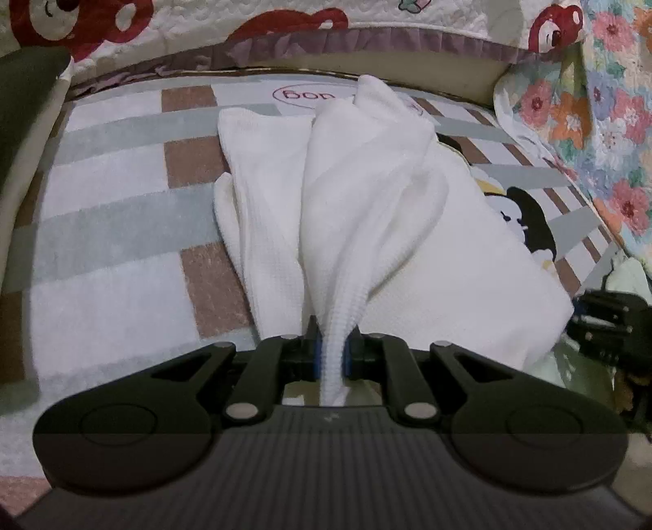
Prompt: Please tell me the depth of the surface at (113, 158) as seen from the camera. I need it in inches.
Response: 9

Prompt: does the surface at (532, 164) exceed 38 inches in distance from the camera
(Y/N)
Response: N.

Prompt: What depth does the camera see the surface at (335, 82) at (inches)?
Response: 18

Prompt: Tell me how far into the scene the surface at (250, 253) sits, measured from the camera. I need it in inches.
Response: 8

